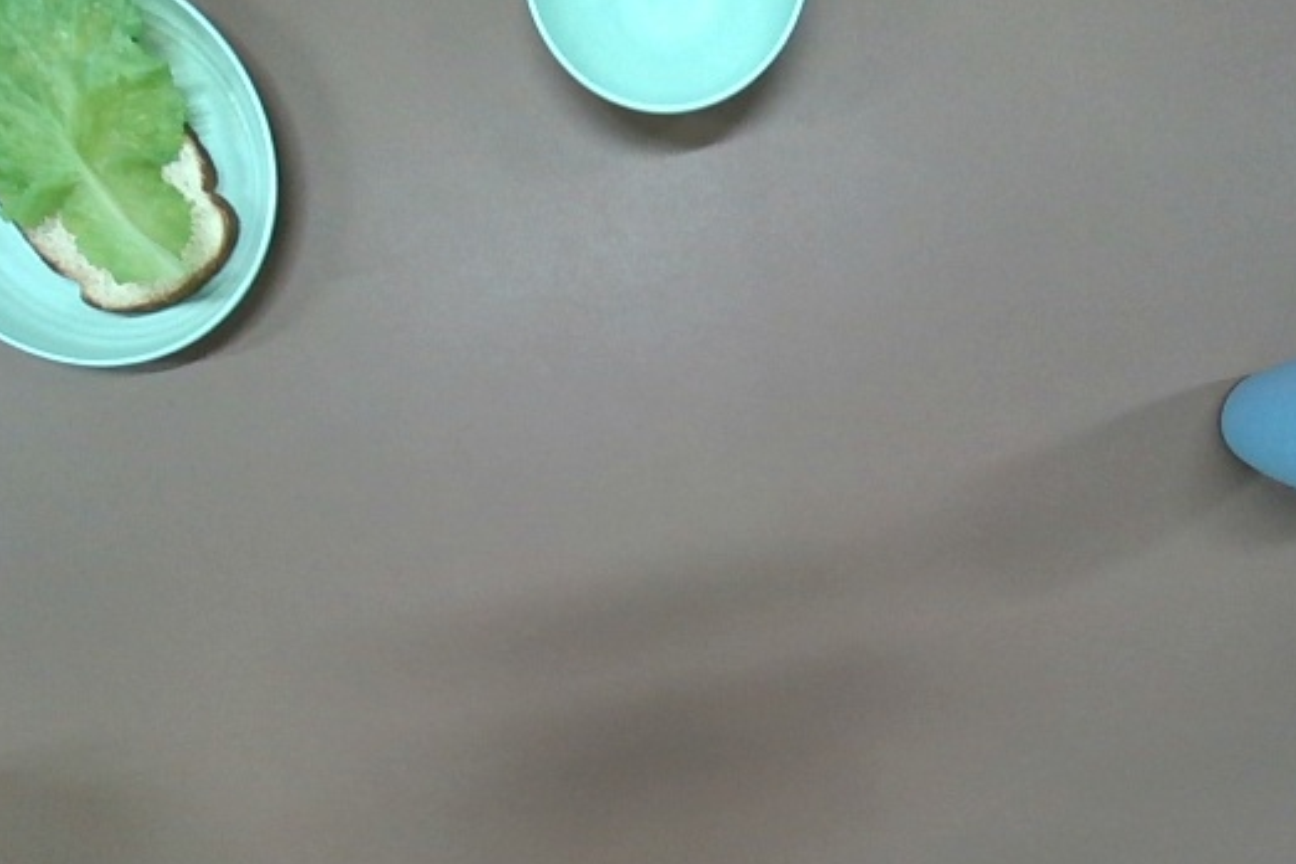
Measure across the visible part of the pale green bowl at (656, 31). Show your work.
Physical size: about 11.8 cm
Opposite edges: (542, 34), (788, 34)
Apparent size = 788 - 542 = 246 px
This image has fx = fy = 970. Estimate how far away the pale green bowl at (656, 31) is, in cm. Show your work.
Distance = focal length * physical size / apparent size = 970 * 11.8 / 246 = 46.5 cm
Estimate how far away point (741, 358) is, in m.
0.53
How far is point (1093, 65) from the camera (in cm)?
50.7
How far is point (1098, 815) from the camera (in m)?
0.60
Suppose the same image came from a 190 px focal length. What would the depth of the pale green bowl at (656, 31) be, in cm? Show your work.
Distance = focal length * physical size / apparent size = 190 * 11.8 / 246 = 9.1 cm
